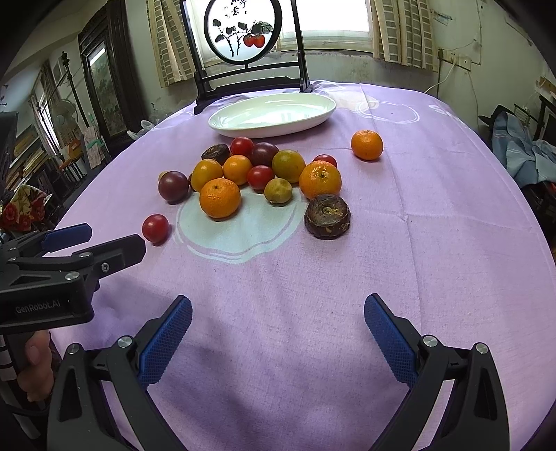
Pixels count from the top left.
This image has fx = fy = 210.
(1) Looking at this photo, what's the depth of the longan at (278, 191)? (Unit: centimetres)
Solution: 21.1 cm
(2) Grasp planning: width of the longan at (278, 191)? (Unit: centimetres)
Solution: 3.0 cm
